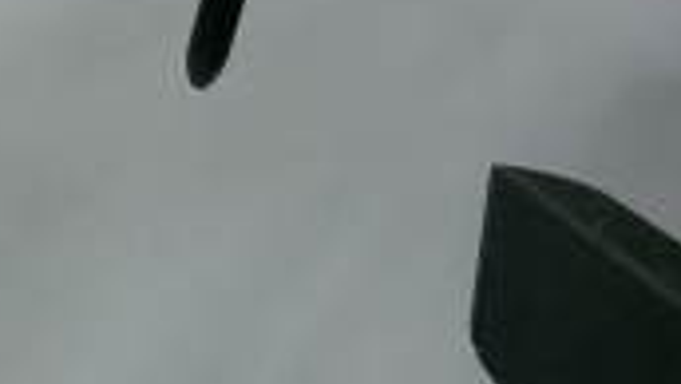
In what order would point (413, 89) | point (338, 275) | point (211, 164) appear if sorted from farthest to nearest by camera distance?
point (413, 89) → point (211, 164) → point (338, 275)

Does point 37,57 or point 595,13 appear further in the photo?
point 595,13

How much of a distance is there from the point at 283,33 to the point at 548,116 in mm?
93

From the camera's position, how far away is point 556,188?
0.103m

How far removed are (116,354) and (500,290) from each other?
0.119m

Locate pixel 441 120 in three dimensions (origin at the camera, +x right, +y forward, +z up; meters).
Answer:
(0.031, 0.291, 0.023)

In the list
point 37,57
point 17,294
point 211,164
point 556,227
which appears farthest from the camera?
point 37,57

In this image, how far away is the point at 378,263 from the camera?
0.239 m

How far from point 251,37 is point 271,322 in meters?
0.127

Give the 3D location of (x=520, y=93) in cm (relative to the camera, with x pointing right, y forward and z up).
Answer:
(5.8, 31.0, 3.4)

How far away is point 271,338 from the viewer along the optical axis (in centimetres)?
21.3

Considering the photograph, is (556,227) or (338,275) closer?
(556,227)

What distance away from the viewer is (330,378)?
20.9 cm

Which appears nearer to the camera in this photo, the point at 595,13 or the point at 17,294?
the point at 17,294

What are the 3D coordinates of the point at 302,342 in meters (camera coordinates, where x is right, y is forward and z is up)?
(-0.010, 0.214, -0.037)

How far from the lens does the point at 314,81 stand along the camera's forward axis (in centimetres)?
29.5

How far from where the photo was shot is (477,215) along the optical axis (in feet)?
0.855

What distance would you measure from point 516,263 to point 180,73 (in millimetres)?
201

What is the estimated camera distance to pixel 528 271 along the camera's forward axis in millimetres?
101

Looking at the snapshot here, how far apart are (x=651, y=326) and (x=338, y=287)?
14.9 centimetres

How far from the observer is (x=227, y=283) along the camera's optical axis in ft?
0.732

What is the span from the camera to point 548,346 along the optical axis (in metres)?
0.097

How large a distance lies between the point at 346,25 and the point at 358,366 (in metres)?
0.151
